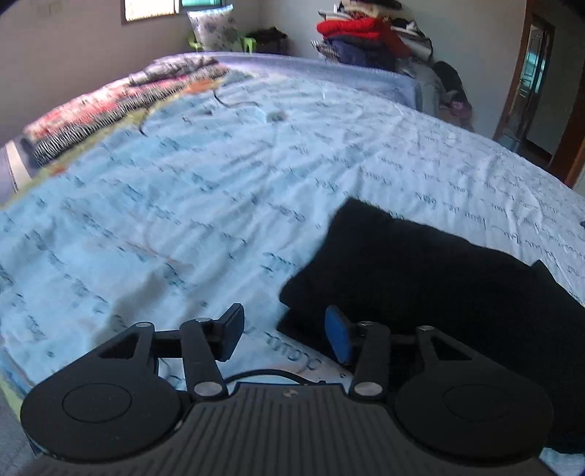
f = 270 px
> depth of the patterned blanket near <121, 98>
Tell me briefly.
Estimated at 30.2 inches.
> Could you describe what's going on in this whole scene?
A black gripper with two blue-tinted fingertips is held over a bed covered in light blue patterned fabric. A black piece of clothing lies spread out in front of it. In the blurry background there is a pile of cloth, some of it red.
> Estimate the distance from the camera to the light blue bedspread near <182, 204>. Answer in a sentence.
The light blue bedspread near <182, 204> sits about 12.0 inches away.
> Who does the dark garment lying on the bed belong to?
I can't tell from the photo who owns it.
